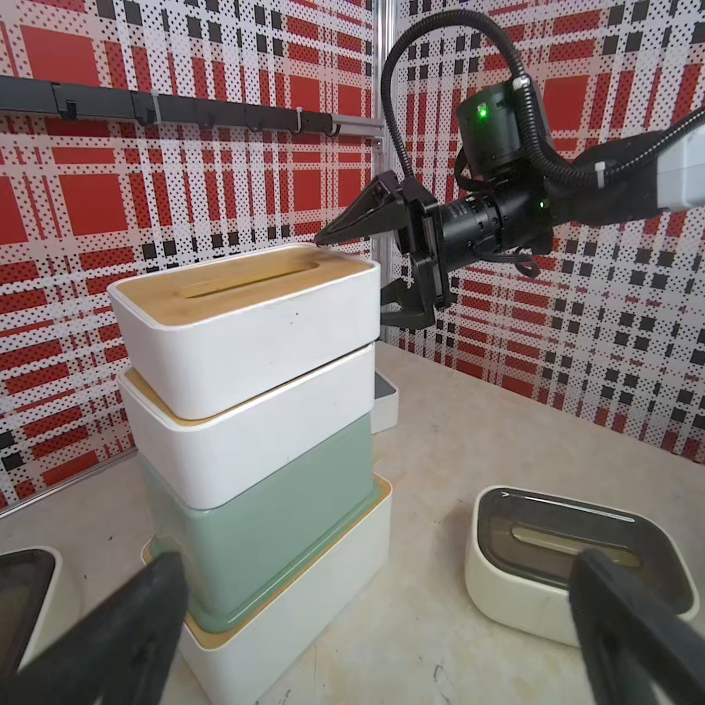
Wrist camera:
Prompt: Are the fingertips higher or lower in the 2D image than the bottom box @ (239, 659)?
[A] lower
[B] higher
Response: [B]

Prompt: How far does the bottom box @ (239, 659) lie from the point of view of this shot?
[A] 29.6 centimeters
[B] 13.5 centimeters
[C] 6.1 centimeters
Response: [A]

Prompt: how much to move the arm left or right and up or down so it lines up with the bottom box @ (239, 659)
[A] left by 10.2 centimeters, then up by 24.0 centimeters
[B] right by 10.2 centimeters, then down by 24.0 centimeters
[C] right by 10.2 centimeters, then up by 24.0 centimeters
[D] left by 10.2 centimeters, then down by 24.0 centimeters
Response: [D]

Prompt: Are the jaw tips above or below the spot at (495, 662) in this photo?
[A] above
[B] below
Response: [A]

